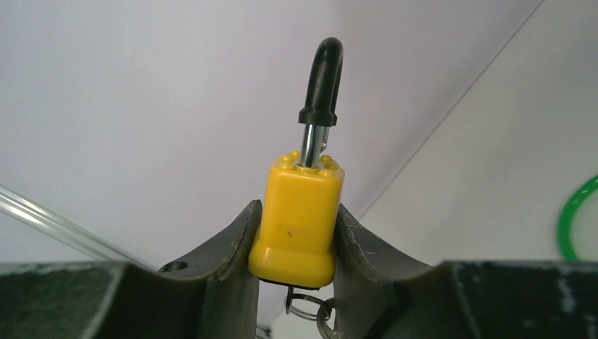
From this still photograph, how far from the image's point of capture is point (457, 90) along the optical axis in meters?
0.715

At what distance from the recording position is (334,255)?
10.0 cm

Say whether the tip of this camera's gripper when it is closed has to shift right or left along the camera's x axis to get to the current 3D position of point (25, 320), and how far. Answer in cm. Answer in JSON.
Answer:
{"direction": "left", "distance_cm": 2.7}

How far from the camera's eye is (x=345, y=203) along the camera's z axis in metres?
0.742

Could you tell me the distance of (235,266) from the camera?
0.264ft

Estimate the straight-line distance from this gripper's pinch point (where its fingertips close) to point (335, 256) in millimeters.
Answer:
51

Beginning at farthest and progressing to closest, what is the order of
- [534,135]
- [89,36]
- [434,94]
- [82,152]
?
1. [434,94]
2. [82,152]
3. [89,36]
4. [534,135]

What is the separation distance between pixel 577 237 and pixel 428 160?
1.098 ft

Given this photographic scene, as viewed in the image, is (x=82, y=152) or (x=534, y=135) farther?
(x=82, y=152)

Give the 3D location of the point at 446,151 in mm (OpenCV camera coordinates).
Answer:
(304, -40, 631)

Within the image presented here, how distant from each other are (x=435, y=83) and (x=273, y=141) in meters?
0.399

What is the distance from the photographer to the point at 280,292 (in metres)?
0.775

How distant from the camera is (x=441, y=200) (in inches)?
21.97

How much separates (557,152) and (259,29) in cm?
55.6

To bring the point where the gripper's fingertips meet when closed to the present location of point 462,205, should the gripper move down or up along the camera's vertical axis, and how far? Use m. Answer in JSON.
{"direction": "down", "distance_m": 0.042}

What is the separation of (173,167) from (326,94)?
2.050ft

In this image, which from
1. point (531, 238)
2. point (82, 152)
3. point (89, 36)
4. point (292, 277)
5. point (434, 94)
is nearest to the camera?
point (292, 277)

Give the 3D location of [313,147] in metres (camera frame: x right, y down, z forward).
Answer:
(0.004, -0.008, 0.099)

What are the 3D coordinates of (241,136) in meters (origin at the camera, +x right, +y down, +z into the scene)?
(-0.129, -0.074, 0.664)

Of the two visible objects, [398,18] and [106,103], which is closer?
[106,103]

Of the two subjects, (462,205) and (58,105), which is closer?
(462,205)

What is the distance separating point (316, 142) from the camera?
99 millimetres

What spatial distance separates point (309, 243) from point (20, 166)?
76.7 centimetres

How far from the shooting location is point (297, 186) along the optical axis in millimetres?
92

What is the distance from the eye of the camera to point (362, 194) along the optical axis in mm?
743

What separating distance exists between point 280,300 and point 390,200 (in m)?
0.382

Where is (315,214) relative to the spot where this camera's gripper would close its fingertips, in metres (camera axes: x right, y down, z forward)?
(0.006, -0.004, -0.057)
